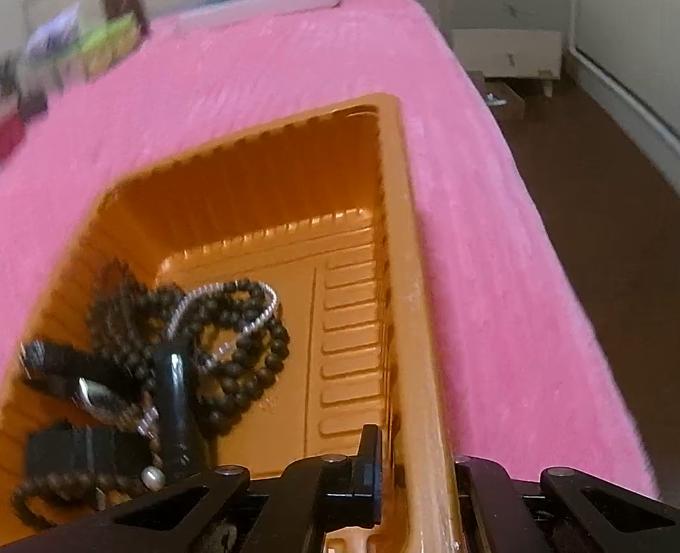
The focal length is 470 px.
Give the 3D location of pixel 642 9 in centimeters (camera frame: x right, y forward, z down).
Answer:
(88.0, 106.4, -85.5)

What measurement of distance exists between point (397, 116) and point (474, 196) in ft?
0.31

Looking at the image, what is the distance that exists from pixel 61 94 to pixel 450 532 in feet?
3.46

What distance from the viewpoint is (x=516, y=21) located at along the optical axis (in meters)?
1.37

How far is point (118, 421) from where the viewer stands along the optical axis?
0.662 feet

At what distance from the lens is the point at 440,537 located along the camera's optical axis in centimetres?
8.3

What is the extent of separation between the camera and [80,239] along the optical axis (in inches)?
9.97

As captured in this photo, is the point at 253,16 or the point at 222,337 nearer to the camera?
the point at 222,337

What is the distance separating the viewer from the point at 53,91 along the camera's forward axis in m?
0.82

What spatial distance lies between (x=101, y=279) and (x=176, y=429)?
12.5 cm

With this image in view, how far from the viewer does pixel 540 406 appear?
0.19 metres

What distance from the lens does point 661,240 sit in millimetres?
955

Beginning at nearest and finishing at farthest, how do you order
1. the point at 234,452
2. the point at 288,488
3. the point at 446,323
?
1. the point at 288,488
2. the point at 234,452
3. the point at 446,323

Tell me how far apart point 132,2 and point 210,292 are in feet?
3.86

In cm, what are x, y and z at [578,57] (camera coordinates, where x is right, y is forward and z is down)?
(88.4, 153.1, -87.7)

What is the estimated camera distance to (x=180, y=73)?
0.67 m

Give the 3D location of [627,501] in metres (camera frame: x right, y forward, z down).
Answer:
(0.049, 0.064, 0.038)

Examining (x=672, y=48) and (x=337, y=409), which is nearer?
(x=337, y=409)

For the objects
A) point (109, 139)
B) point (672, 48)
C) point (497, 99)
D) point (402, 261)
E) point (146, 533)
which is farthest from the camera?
point (497, 99)

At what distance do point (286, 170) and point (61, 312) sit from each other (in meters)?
0.15

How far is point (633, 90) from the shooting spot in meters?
1.25
